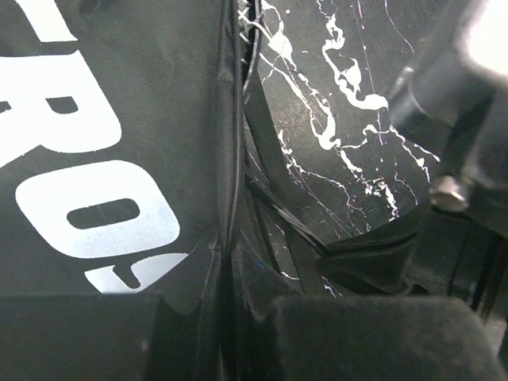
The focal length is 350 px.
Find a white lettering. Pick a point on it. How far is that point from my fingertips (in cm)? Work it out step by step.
Where the fingertips would meet: at (225, 234), depth ~ 14.9 cm
White lettering: at (21, 81), depth ~ 21.3 cm
Ahead = object depth - fingertip depth = 21.3 - 14.9 = 6.4 cm
Right of the fingertips ~ -12.9 cm
Down from the fingertips ~ -8.8 cm
Straight-line distance = sqrt(ahead**2 + right**2 + down**2) = sqrt(6.4**2 + (-12.9)**2 + (-8.8)**2) = 16.9 cm
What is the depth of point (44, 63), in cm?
21.3
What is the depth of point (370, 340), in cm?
3.1
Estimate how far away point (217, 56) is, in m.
0.21
